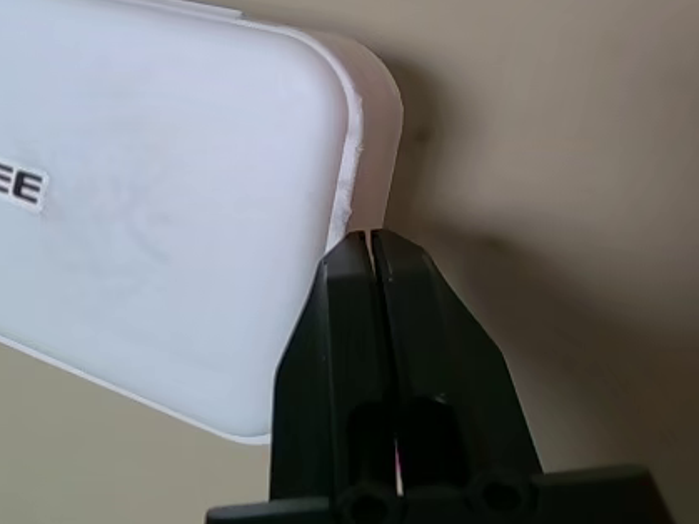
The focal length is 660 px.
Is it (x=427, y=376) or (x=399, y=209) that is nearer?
(x=427, y=376)

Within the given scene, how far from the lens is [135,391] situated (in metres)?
0.155

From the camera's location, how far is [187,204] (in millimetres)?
141

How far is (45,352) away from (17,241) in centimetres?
2.8

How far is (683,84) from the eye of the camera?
0.455 ft

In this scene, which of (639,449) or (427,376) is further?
(639,449)

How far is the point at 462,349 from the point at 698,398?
0.266ft

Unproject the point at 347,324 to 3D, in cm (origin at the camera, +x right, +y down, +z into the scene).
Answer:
(0.0, 0.9, 9.6)

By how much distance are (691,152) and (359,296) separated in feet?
0.284

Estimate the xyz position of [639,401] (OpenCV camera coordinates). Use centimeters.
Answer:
(6.6, 3.2, 14.9)

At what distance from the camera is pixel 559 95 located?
149 mm

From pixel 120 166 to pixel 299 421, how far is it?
3.35 inches

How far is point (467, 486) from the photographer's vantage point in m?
0.072

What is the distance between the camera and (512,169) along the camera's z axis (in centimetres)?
15.5

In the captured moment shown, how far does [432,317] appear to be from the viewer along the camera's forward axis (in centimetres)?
9.9

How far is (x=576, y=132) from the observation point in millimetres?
148

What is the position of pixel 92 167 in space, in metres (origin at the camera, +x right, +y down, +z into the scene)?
(-0.058, -0.021, 0.150)

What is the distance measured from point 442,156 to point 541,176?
25 mm

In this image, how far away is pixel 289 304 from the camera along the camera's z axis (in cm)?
13.6
